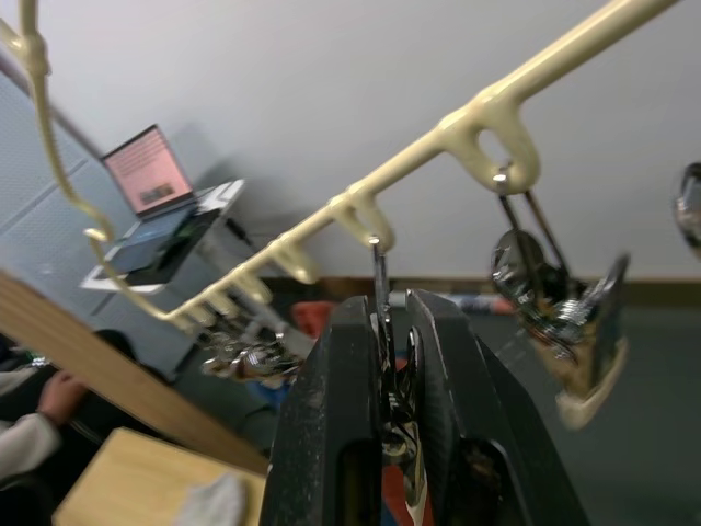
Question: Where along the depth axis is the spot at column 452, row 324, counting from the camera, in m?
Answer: around 0.080 meters

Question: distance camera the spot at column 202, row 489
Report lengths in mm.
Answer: around 457 millimeters

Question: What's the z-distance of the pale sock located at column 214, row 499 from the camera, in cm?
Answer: around 44.2 centimeters

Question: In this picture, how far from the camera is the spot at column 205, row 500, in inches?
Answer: around 17.6 inches

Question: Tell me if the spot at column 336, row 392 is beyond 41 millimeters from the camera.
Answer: yes

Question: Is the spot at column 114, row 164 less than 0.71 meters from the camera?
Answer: no

